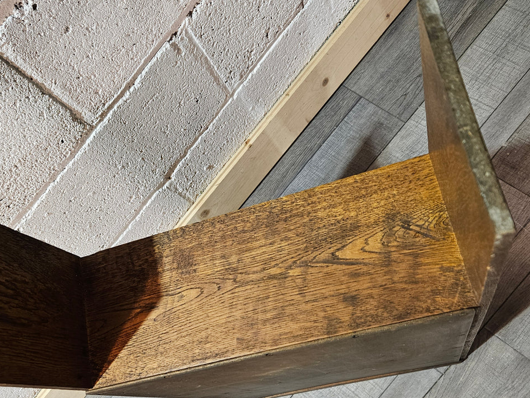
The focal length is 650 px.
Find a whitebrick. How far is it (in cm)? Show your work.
Position in the image: (128, 153)
Edges: (55, 245), (202, 58)
Apparent size = √((202 − 55)² + (245 − 58)²) = 238 px
True size ≈ 38.9 cm
Distance from the camera = focal length × true size / apparent size = 650 × 38.9 / 238 = 106.2 cm
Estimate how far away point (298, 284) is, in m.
0.80
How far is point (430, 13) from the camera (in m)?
0.71
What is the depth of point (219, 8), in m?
1.02
